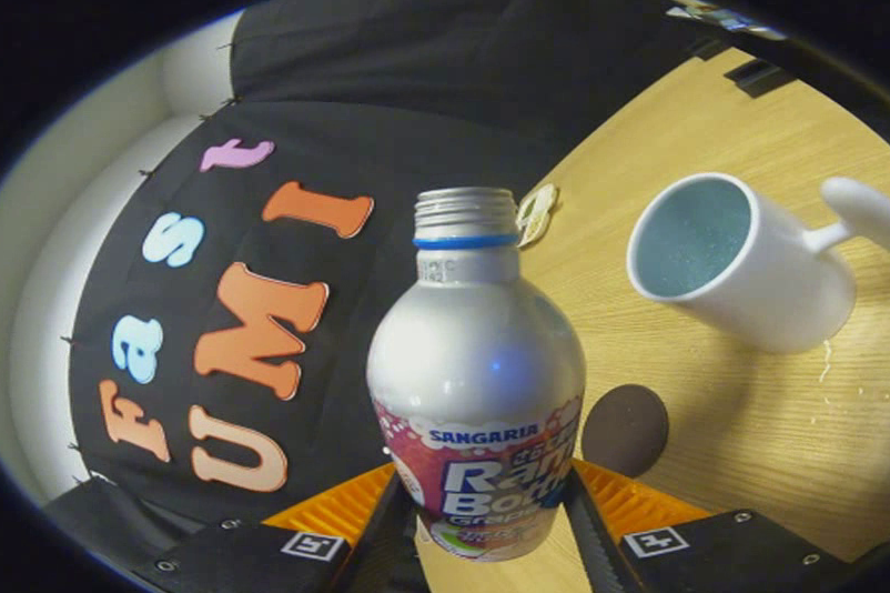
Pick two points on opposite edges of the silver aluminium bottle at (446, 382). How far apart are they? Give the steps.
True size ≈ 5.7 cm
Endpoints: (374, 405), (578, 342)
Size in pixels = √((578 - 374)² + (405 - 342)²) = 214 px
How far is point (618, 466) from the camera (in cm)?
18.0
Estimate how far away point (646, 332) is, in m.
0.19
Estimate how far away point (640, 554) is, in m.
0.06
